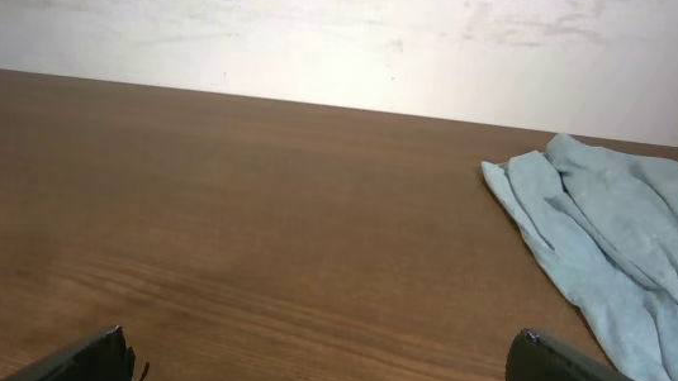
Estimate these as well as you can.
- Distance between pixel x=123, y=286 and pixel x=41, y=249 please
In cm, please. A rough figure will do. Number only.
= 10
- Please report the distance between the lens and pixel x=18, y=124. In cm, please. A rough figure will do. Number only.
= 54
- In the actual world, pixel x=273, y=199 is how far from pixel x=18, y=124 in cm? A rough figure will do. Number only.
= 41
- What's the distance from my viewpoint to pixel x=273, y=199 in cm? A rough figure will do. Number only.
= 42
